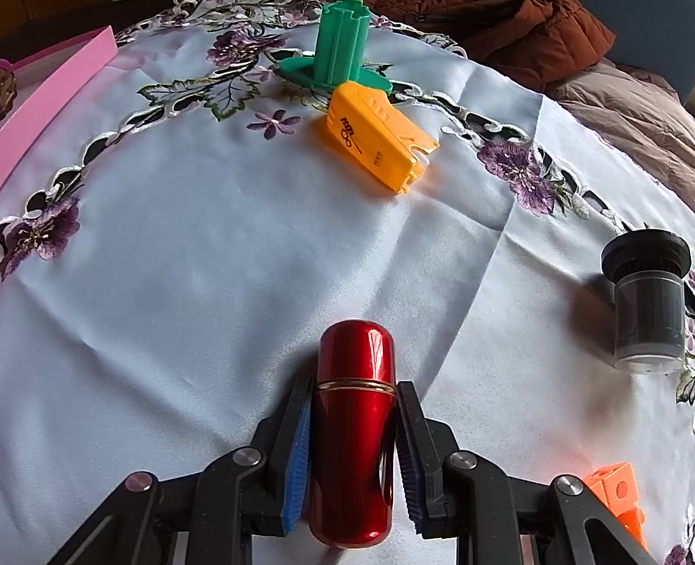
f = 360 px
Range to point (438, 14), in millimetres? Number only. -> 412
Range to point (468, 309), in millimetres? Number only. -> 147
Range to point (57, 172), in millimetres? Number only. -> 156
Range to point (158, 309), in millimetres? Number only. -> 124
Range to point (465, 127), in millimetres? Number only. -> 211
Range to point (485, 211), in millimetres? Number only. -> 176
